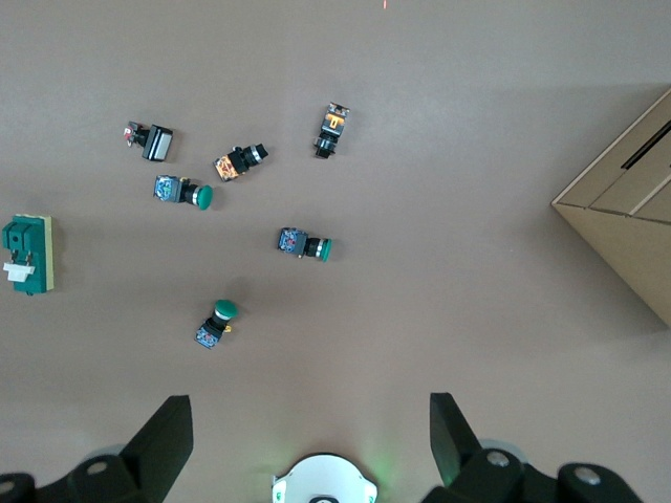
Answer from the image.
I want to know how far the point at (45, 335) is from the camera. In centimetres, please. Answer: 68.2
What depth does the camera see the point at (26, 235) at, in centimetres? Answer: 59.5
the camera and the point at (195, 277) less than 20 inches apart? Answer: no
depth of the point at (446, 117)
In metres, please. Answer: 0.604
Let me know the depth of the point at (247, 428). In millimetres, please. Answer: 721
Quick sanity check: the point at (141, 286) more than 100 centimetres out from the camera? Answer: no
